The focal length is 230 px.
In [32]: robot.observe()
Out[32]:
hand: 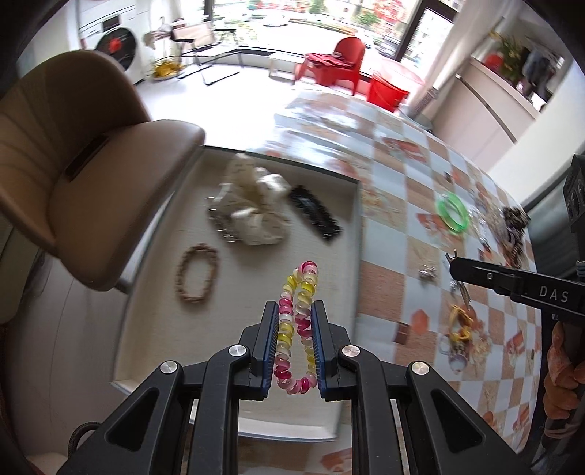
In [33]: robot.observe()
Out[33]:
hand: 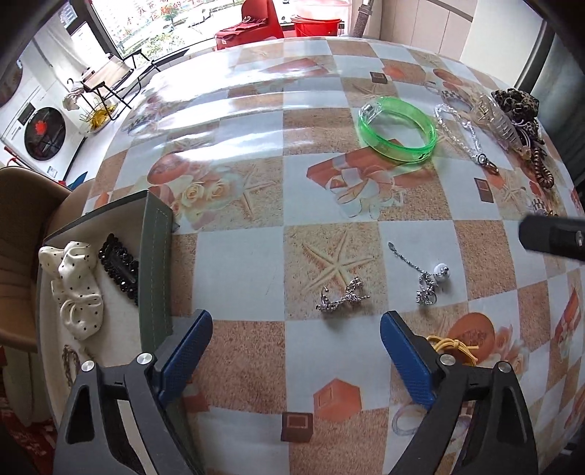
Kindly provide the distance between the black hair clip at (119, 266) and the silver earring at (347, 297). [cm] roughly 18.1cm
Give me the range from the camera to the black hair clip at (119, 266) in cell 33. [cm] Roughly 14.6cm.
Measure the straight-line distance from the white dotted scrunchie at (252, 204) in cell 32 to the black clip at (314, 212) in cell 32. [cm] About 7.5cm.
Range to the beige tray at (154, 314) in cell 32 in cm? About 19.0cm.
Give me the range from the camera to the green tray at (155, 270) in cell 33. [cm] 13.4cm from the camera.
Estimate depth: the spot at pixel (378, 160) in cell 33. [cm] 16.7cm.
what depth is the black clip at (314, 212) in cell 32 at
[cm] Around 26.6cm.
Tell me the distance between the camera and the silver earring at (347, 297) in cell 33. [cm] The depth is 13.6cm.
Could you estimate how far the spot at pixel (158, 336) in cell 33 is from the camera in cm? The depth is 12.0cm.
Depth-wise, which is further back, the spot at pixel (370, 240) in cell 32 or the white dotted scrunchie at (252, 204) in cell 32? The spot at pixel (370, 240) in cell 32 is deeper.
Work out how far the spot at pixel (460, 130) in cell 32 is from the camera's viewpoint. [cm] It's roughly 105.8cm from the lens.
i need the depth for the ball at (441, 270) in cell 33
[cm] 13.0cm, roughly.
